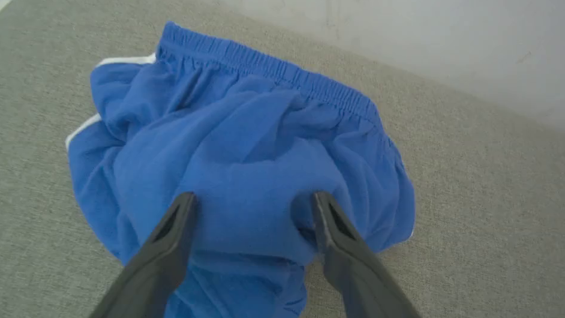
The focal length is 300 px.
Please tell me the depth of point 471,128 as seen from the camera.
Somewhere near 307 millimeters.
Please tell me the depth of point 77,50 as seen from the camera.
Somewhere near 241 millimeters.
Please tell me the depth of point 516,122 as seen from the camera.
Somewhere near 330 millimeters.
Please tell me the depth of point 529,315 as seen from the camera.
Somewhere near 216 millimeters.
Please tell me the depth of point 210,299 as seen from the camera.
Somewhere near 123 millimeters.
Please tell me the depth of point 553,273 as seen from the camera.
Somewhere near 241 millimeters.
